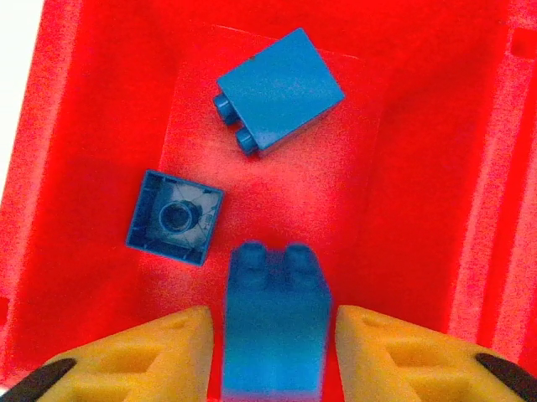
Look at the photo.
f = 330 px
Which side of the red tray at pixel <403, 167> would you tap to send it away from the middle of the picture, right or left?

left

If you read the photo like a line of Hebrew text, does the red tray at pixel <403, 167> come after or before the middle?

before

